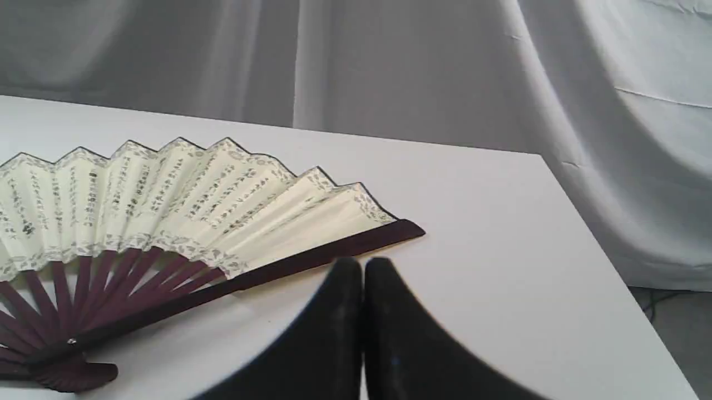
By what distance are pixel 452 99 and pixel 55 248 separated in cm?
105.3

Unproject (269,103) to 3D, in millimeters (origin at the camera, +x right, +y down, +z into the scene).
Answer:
(-246, -185, 1341)

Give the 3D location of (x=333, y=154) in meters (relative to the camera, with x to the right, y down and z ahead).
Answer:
(-0.037, -0.024, 0.639)

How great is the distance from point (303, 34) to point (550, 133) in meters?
0.70

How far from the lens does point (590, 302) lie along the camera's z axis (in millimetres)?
434

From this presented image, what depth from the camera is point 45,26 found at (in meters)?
1.32

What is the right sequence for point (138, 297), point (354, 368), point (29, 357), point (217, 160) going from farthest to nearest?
point (217, 160)
point (138, 297)
point (29, 357)
point (354, 368)

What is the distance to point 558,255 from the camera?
49.3 centimetres

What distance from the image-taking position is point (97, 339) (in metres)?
0.32

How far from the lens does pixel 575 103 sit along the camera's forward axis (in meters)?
1.35

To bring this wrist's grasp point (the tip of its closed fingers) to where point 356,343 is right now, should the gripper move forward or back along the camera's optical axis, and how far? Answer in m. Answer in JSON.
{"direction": "back", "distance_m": 0.036}

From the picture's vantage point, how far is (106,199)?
0.48 metres

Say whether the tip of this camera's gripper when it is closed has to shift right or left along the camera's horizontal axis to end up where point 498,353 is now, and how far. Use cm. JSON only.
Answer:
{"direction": "right", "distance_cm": 10.0}

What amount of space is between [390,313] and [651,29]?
56.30 inches

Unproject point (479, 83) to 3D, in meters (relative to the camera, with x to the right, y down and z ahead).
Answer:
(0.298, -0.231, 1.294)

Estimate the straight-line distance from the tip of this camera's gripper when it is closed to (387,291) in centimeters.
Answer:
2.6

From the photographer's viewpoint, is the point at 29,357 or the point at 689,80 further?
the point at 689,80

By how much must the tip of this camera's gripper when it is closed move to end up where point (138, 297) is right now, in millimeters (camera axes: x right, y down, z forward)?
(-159, 59, 242)

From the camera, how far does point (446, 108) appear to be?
1322 mm

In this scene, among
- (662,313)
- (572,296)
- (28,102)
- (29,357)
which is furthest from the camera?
(662,313)

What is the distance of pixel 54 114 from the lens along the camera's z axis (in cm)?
65.9

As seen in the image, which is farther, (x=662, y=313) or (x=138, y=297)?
(x=662, y=313)

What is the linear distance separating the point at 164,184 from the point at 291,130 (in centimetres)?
21.9

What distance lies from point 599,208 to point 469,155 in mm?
971

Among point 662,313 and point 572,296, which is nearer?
point 572,296

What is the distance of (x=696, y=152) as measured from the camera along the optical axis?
141.1cm

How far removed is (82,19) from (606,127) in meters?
1.41
